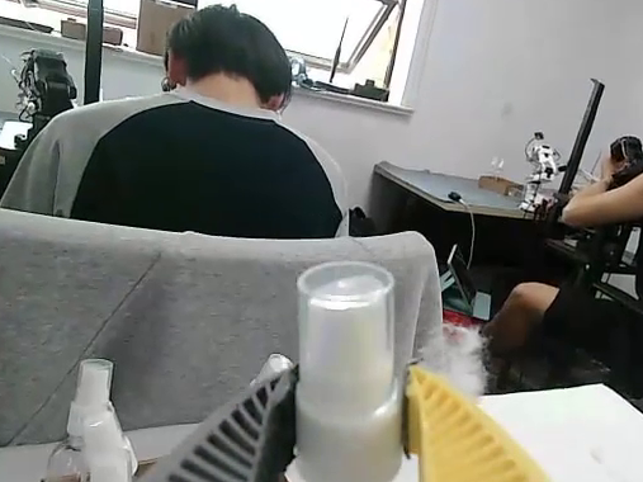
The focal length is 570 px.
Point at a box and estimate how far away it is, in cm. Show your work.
Pixel: (160, 14)
Endpoints: (156, 53), (168, 0)
Size in the image = √((168 − 156)² + (53 − 0)²) = 54 px
Real size ≈ 20.4 cm
Distance = focal length × real size ÷ size in the image = 570 × 20.4 ÷ 54 = 215.3 cm
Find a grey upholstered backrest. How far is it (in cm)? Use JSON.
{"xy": [188, 311], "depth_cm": 48.6}
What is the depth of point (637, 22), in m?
3.121
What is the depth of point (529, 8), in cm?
288.5
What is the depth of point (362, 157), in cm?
286.3
